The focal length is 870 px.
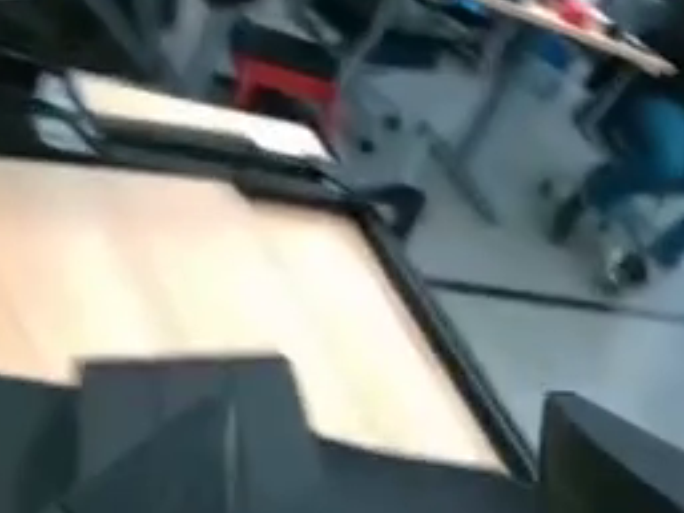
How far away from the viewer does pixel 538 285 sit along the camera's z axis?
2962mm

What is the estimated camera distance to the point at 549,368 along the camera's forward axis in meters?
2.569

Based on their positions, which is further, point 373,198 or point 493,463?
point 373,198

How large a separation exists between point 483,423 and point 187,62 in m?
0.425

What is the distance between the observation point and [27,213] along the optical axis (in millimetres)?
432

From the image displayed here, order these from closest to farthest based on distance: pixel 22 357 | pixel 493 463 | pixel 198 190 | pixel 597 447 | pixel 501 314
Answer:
pixel 597 447 < pixel 22 357 < pixel 198 190 < pixel 493 463 < pixel 501 314

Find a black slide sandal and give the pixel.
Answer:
(248,503)

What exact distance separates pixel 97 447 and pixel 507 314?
2.522 metres

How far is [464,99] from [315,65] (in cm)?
79.9

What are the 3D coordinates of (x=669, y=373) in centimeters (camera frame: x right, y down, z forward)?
(107.0, 38.6, 286.6)

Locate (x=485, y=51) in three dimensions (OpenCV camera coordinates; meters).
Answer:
(0.562, -0.807, 3.461)

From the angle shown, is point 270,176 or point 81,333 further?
point 270,176

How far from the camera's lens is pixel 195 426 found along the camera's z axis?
0.093 meters

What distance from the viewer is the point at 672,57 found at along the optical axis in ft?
9.504

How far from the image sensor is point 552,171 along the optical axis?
362.7 centimetres

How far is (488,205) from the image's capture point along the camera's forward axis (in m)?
3.233

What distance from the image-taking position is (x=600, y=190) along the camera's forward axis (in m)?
3.241

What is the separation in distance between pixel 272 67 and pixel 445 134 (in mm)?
982
